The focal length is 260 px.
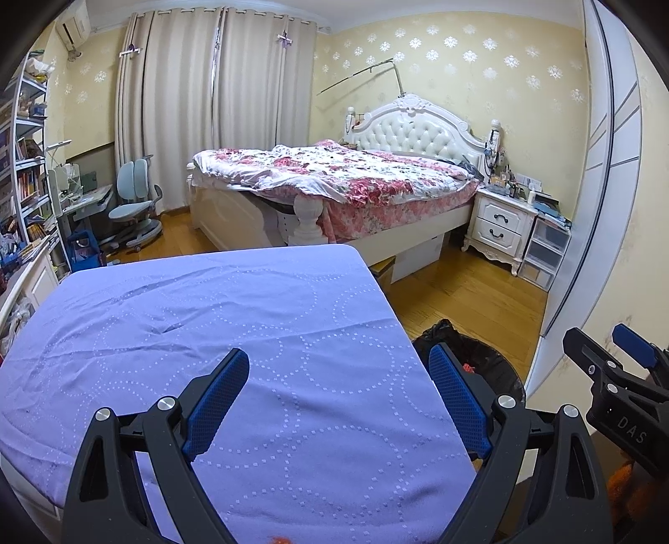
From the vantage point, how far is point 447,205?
58.11 inches

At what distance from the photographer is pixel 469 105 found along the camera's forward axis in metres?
1.758

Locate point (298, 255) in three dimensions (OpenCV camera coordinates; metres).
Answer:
(-0.074, -0.050, 0.494)

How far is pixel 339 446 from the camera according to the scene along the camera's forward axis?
0.197m

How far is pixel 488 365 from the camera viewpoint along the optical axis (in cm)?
45.3

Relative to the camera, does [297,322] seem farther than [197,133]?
No

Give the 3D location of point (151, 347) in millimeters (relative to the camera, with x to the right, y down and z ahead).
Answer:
(-249, 88, 272)

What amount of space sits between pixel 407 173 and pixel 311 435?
4.628 ft

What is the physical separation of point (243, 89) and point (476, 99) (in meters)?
2.509

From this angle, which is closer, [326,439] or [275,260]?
[326,439]

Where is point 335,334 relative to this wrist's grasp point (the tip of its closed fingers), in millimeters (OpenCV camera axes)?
(0, 32, 192)

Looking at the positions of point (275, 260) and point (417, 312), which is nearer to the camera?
point (275, 260)

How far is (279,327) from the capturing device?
1.080 feet

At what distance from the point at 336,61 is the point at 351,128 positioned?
3.803 ft

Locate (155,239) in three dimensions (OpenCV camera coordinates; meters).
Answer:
(-1.700, -0.393, 1.951)

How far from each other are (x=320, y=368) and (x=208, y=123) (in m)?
3.007

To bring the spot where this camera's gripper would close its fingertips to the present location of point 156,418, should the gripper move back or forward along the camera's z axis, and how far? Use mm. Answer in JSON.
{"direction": "back", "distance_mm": 74}

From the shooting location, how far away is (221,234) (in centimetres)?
159.5

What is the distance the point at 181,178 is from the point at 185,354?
2.844 metres

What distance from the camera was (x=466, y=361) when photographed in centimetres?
49.2

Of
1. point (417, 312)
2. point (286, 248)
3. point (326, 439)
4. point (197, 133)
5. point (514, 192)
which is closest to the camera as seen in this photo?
point (326, 439)

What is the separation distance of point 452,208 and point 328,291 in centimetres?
150.2

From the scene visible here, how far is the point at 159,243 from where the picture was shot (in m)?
1.886

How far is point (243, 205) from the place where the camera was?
1.130 meters

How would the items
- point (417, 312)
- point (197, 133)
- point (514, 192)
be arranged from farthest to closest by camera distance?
1. point (197, 133)
2. point (514, 192)
3. point (417, 312)

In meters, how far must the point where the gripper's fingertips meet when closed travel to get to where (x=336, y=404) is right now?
0.137

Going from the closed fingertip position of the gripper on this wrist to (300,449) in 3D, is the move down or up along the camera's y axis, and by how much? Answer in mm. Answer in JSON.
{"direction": "down", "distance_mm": 116}
